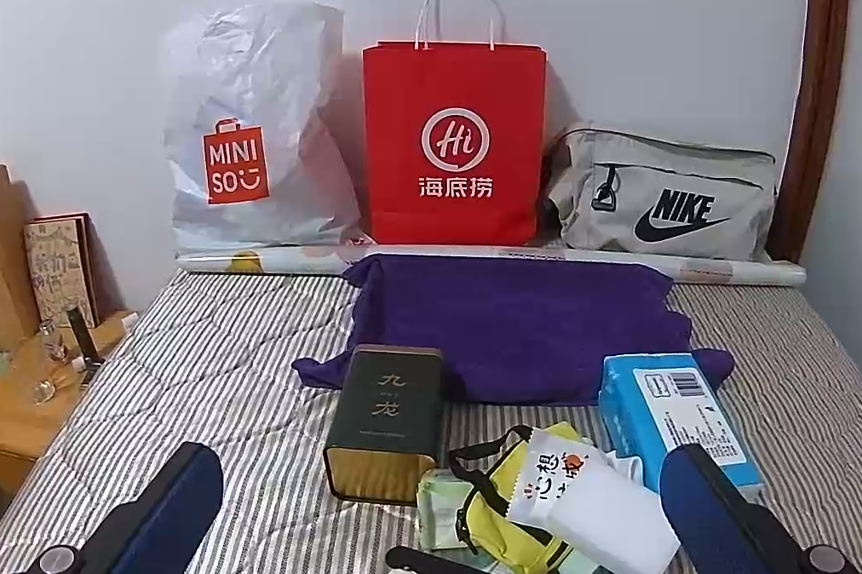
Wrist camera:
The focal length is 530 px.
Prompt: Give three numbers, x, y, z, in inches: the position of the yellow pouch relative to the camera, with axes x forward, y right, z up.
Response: [12.3, 1.6, -5.5]

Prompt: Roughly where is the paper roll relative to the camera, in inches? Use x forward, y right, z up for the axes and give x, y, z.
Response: [25.5, 15.3, 1.5]

